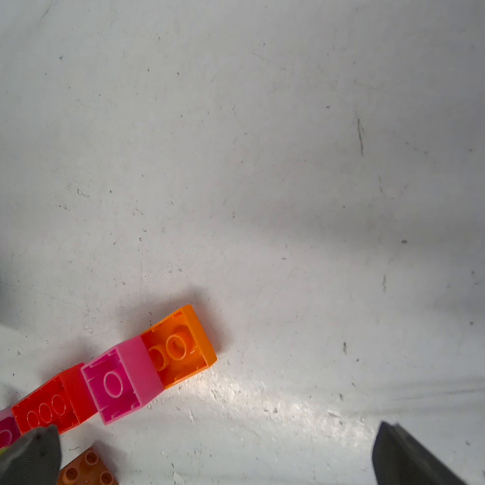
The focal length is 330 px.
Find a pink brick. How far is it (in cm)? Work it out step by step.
Pixel: (123, 381)
Edges: (91, 394), (153, 364)
Size in the image = √((153 - 91)² + (394 - 364)²) = 69 px
Actual size ≈ 3.8 cm
Distance from the camera = focal length × actual size / size in the image = 330 × 3.8 / 69 = 18.2 cm
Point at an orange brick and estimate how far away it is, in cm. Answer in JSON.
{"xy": [176, 339], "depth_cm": 18.3}
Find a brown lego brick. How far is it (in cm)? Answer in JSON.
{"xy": [87, 484], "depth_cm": 21.2}
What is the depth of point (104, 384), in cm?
18.5
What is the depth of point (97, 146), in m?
0.208
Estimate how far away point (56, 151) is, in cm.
22.4
